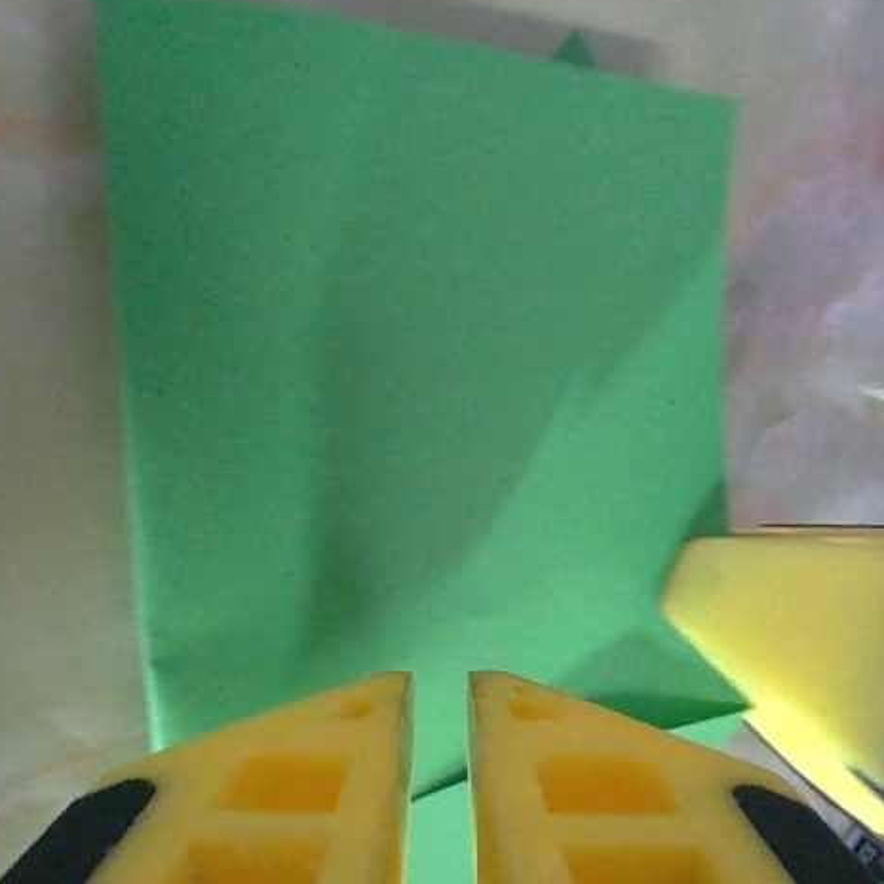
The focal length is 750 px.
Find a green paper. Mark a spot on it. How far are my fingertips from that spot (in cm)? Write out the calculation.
Where the fingertips would meet: pixel (440, 660), depth ≈ 9.5 cm
Green paper: pixel (421, 265), depth ≈ 10.0 cm
Forward = object depth − fingertip depth = 10.0 − 9.5 = 0.5 cm
Right of the fingertips ≈ -0.3 cm
Down from the fingertips ≈ -5.2 cm
Straight-line distance = √(forward² + right² + down²) = √(0.5² + (-0.3)² + (-5.2)²) = 5.2 cm
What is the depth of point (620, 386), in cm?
13.0
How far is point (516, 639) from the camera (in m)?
0.128
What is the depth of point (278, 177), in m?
0.085
